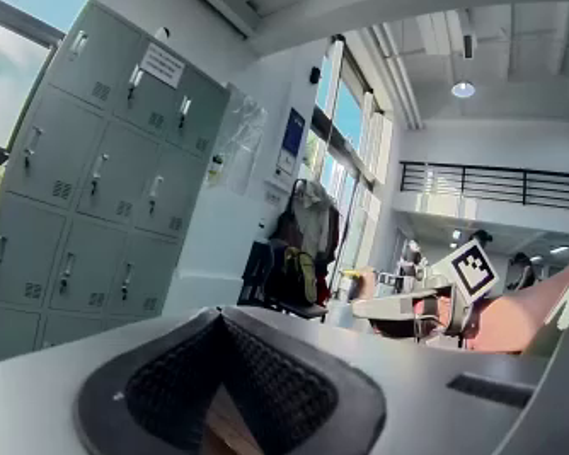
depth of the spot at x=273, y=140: 2.5 m
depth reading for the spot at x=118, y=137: 0.9 m
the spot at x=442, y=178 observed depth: 6.3 m
